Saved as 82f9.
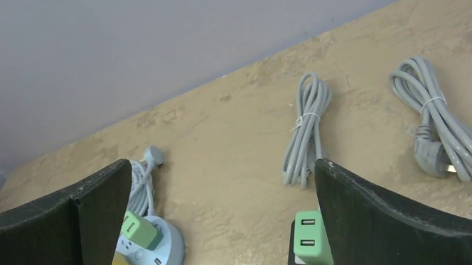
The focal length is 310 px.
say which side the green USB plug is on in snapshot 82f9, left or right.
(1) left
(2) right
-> 1
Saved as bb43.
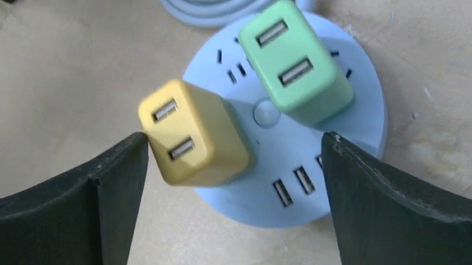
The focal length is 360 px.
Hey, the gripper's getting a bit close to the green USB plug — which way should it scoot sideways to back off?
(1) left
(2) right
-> 1
